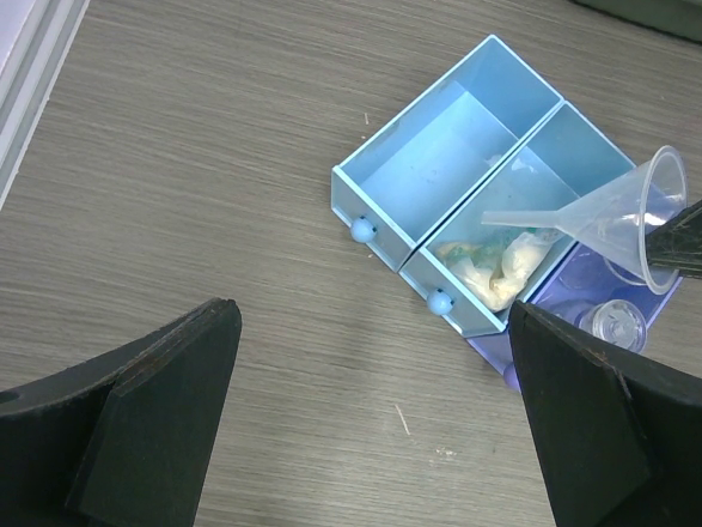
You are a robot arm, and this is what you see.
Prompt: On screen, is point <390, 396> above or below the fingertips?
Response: below

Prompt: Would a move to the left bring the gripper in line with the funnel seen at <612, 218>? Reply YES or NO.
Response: NO

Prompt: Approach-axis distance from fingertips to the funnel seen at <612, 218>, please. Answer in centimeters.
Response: 6.9 cm

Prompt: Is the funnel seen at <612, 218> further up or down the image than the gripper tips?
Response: up

